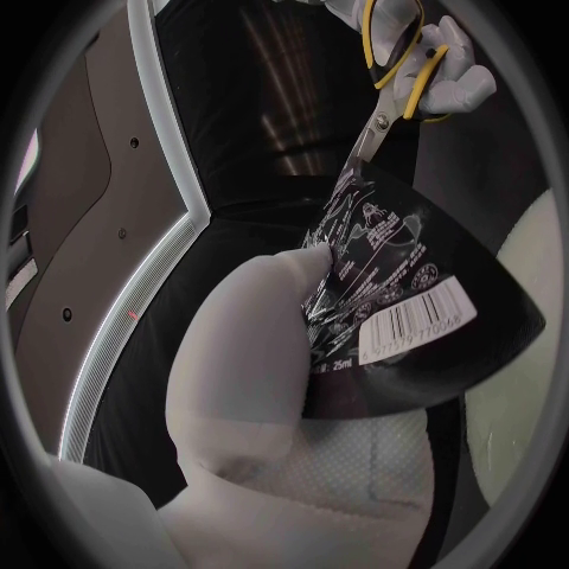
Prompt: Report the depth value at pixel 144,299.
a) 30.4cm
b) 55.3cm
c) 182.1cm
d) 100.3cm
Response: d) 100.3cm

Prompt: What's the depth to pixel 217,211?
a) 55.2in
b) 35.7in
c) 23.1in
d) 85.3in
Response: a) 55.2in

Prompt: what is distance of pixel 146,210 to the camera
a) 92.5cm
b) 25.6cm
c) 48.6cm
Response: a) 92.5cm

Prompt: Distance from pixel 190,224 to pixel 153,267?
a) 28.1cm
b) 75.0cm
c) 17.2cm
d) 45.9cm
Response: d) 45.9cm

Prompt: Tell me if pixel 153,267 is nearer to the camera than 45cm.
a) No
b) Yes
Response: a) No

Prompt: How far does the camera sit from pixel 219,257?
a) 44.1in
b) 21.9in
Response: a) 44.1in

